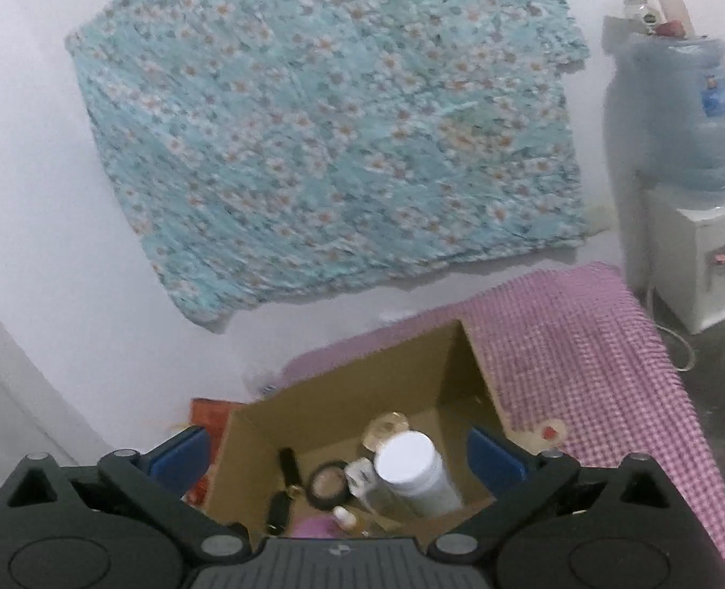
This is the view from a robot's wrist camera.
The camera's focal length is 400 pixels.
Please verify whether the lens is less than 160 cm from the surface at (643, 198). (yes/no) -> yes
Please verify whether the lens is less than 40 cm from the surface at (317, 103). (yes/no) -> no
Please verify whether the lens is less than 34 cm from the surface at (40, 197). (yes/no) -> no
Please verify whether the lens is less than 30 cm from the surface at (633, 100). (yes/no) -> no
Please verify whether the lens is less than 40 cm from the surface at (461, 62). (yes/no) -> no
